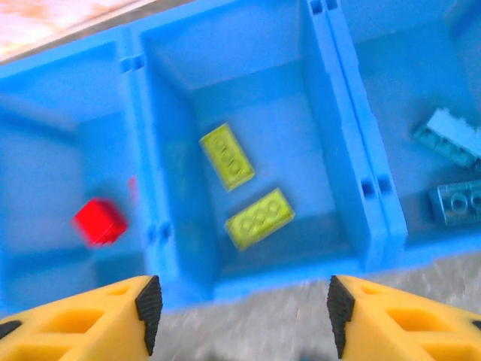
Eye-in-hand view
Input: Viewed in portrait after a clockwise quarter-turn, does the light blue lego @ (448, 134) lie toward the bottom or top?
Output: bottom
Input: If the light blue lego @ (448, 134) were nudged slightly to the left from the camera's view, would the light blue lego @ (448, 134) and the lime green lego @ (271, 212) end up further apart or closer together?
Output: closer together
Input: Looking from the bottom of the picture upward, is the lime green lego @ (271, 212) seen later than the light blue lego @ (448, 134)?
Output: no
